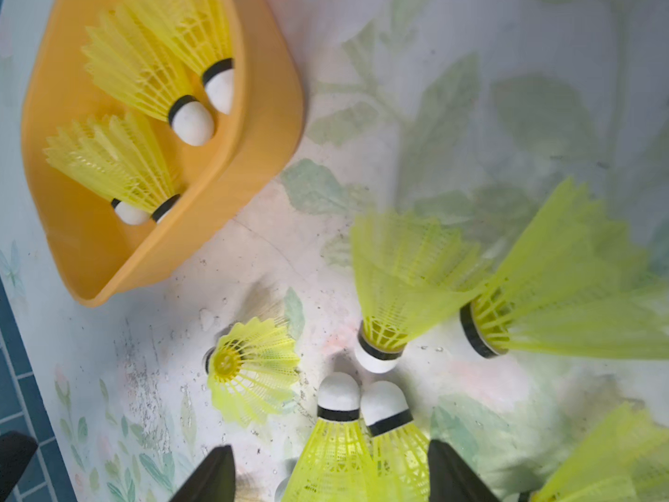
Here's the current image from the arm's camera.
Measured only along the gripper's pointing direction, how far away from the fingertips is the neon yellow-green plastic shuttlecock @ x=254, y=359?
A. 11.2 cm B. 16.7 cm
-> A.
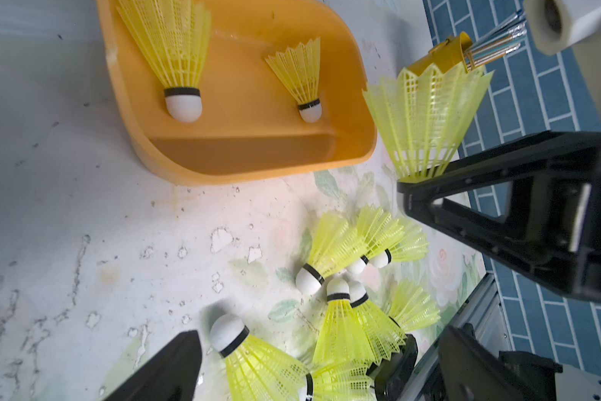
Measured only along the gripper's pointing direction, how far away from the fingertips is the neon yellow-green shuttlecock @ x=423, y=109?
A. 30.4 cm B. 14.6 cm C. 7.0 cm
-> C.
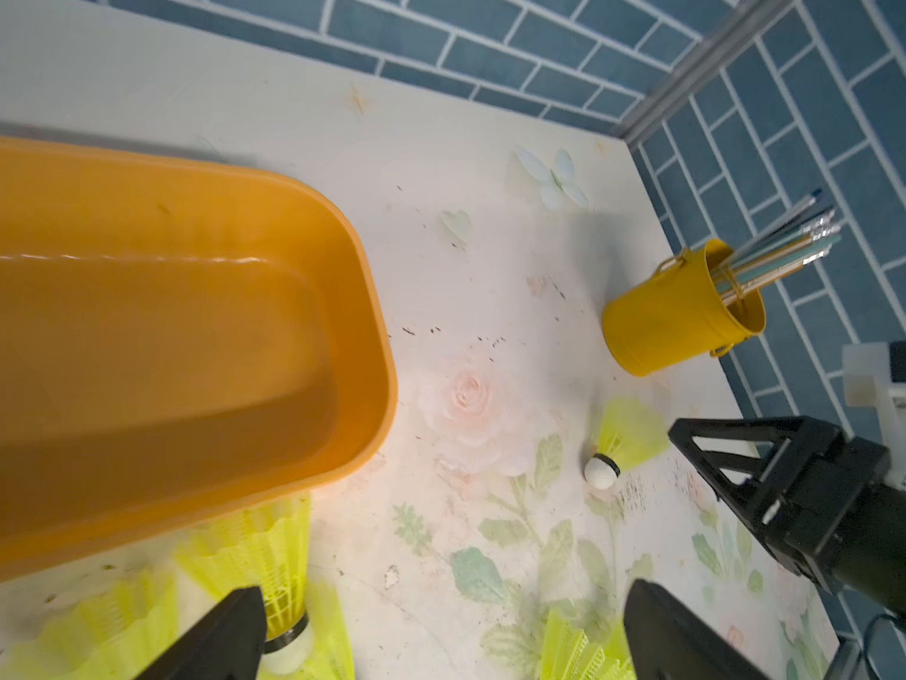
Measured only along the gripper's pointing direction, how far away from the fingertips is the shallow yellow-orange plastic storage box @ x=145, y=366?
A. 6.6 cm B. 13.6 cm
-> B.
